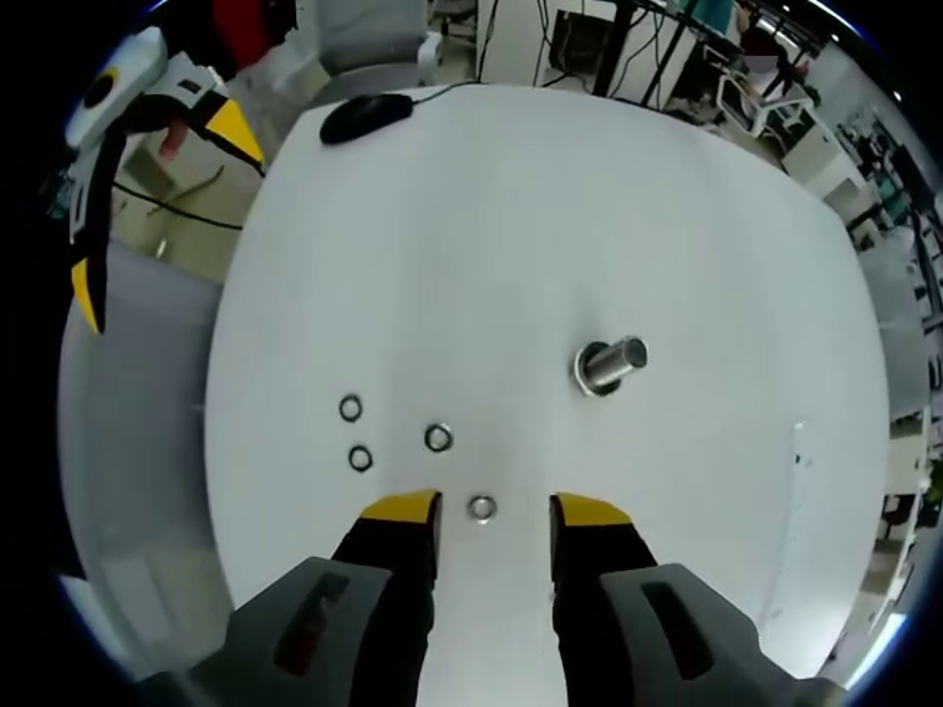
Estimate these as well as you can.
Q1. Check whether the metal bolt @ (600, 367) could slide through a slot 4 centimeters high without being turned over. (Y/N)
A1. N

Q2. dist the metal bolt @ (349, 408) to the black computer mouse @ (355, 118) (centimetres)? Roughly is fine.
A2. About 30 centimeters

